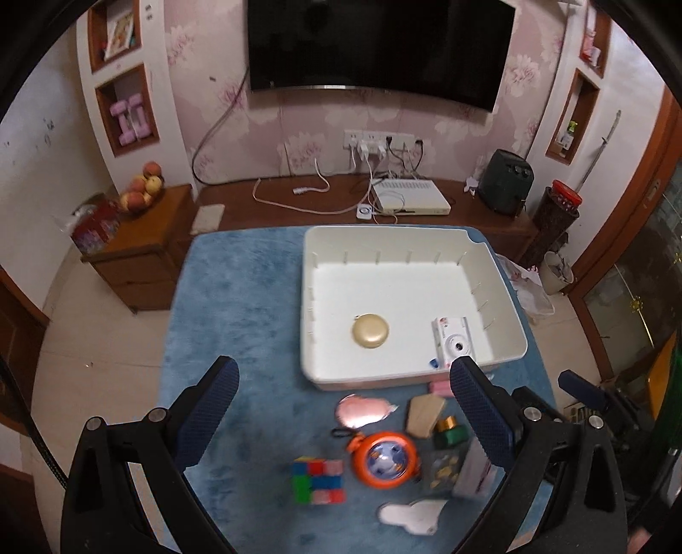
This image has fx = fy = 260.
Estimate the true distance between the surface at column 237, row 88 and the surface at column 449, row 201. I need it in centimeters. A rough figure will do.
110 cm.
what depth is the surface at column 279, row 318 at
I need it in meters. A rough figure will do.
0.41 m.
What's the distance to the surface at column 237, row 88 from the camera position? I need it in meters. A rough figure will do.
0.79 m.
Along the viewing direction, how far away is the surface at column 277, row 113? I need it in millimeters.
921 mm.
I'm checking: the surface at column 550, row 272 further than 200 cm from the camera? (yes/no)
No.
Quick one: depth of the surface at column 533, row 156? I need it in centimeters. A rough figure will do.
106 cm.
